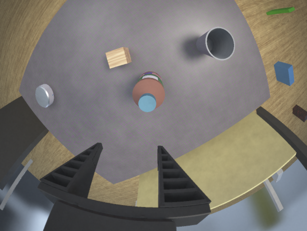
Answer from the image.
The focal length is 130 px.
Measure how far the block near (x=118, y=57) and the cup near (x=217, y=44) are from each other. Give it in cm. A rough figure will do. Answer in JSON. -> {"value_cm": 25}
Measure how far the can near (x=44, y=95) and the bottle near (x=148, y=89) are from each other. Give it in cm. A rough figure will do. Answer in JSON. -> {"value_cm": 38}
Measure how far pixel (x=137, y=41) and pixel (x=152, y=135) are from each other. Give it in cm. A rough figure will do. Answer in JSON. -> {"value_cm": 30}
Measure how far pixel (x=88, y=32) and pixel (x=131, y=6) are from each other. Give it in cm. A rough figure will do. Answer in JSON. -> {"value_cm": 14}
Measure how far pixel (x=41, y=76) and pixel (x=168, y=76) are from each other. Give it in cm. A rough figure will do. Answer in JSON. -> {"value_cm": 46}
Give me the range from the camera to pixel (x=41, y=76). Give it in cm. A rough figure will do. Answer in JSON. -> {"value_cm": 32}
